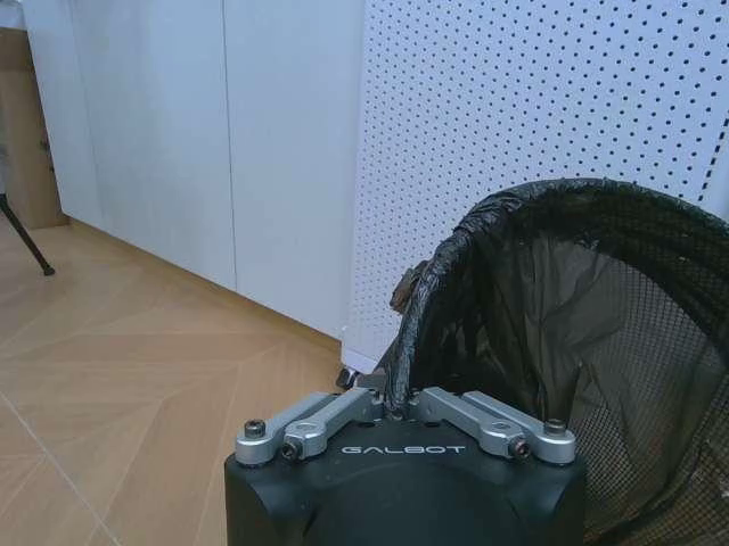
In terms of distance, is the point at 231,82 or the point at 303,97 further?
the point at 231,82

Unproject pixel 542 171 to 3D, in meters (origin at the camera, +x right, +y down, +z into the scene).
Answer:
(0.240, -0.148, 0.611)

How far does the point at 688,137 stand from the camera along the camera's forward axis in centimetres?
50.7

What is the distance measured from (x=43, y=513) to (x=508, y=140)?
848 mm

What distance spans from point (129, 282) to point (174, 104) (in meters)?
0.58

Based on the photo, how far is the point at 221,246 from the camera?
1200mm

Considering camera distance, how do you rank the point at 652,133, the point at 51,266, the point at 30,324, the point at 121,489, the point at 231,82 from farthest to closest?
1. the point at 51,266
2. the point at 30,324
3. the point at 231,82
4. the point at 121,489
5. the point at 652,133

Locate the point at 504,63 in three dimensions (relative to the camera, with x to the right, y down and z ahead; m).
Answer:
(0.185, -0.294, 0.605)

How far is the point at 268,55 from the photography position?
0.92m

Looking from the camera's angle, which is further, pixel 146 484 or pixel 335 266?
pixel 335 266

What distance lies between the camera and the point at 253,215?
1.08 m

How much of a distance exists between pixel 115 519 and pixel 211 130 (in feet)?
2.78

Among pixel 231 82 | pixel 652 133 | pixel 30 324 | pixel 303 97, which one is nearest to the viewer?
pixel 652 133

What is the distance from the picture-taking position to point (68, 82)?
1491 mm

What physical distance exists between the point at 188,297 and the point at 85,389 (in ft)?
1.49

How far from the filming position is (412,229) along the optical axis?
0.76 m

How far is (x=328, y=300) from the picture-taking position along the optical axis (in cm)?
99.9

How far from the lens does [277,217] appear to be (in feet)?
3.38

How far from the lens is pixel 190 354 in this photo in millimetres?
1050

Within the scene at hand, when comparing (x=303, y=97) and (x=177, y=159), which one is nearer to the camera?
(x=303, y=97)

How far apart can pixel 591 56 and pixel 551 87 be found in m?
0.05

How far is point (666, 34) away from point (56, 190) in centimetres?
207.3

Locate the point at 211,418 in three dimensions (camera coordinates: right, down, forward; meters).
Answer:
(-0.297, 0.265, 0.849)
